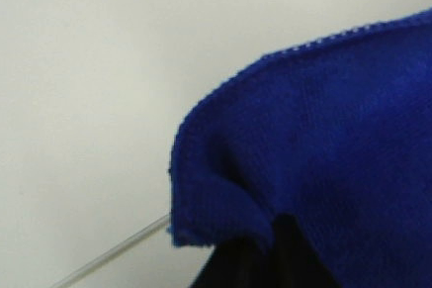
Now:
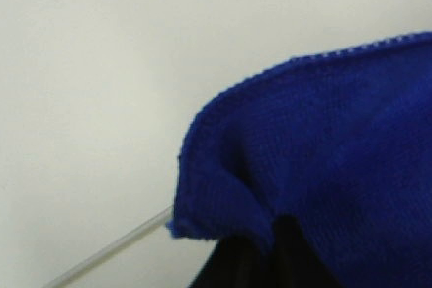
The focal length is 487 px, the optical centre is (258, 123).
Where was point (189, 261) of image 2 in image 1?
[189, 266]
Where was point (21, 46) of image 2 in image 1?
[34, 69]
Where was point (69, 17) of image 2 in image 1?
[78, 43]
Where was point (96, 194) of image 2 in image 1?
[106, 206]
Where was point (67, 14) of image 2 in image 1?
[76, 40]
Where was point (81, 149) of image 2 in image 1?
[92, 166]
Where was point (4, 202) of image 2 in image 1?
[23, 213]
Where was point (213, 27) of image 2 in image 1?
[209, 55]
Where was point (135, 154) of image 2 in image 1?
[141, 171]
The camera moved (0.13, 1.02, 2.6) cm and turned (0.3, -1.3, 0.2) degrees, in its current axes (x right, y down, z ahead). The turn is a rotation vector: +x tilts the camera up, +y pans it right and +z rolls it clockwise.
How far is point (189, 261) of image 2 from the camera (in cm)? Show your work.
In image 1: (189, 266)
Lens distortion: small
Without the rotation = (189, 266) rotated by (-0.3, 1.3, -0.2) degrees = (201, 269)
Parallax in x = 201 − 189 = 12 px
Pixels from centre = 201 − 258 = -57 px
Depth = (focal length × move right − pixels from centre × move ahead) ÷ parallax = (487 × 0.13 − (-57) × 2.6) ÷ 12 = (63.31 − (-148.2)) ÷ 12 = 211.51 ÷ 12 = 17.6 cm
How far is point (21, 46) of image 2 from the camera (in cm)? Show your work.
In image 1: (34, 69)
Lens distortion: small
Without the rotation = (34, 69) rotated by (-0.3, 1.3, -0.2) degrees = (47, 73)
Parallax in y = 73 − 46 = 27 px
Pixels from centre = 73 − 123 = -50 px
Depth = (focal length × move down − pixels from centre × move ahead) ÷ parallax = (487 × 1.02 − (-50) × 2.6) ÷ 27 = (496.74 − (-130)) ÷ 27 = 626.74 ÷ 27 = 23.2 cm
